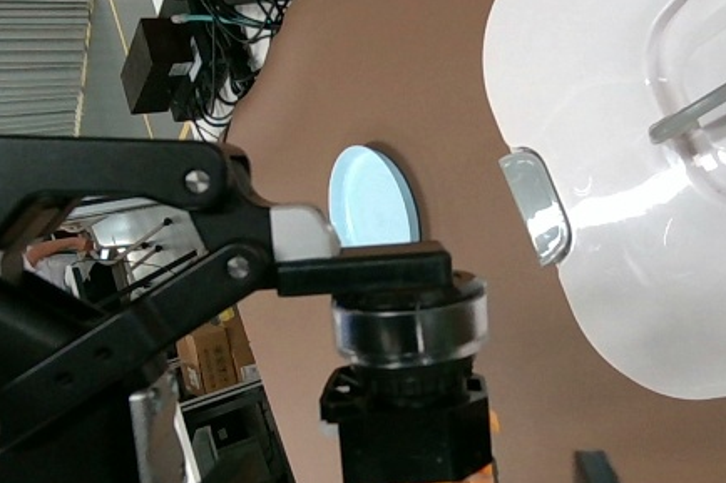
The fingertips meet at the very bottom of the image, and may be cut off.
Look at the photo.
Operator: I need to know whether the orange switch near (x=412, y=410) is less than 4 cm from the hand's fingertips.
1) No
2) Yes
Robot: 2) Yes
